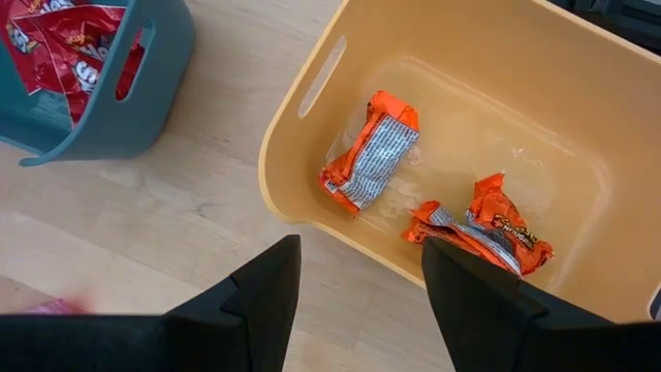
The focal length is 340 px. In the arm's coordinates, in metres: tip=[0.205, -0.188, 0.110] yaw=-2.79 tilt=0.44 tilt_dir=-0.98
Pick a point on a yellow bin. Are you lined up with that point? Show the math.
Yellow bin: pixel (341, 62)
Spot straight below the gripper: (368, 228)
Gap right in the image ≈ -0.014 m
Gap up in the image ≈ 0.092 m
Image right, in the arm's axes = (cos(yaw), sin(yaw)) = (cos(-2.79), sin(-2.79)) = (-0.939, -0.344)
Image up, in the arm's axes = (-sin(yaw), cos(yaw)) = (0.344, -0.939)
Move = gap right * image right + gap up * image up = -0.014 * (-0.939, -0.344) + 0.092 * (0.344, -0.939) = (0.045, -0.082) m
Goal = tip + move = (0.205, -0.188) + (0.045, -0.082) = (0.250, -0.270) m
Distance to move = sqrt(0.045^2 + (-0.082)^2) = 0.094 m
Lined up (within 0.02 m)? 0.094 >= 0.02, so no
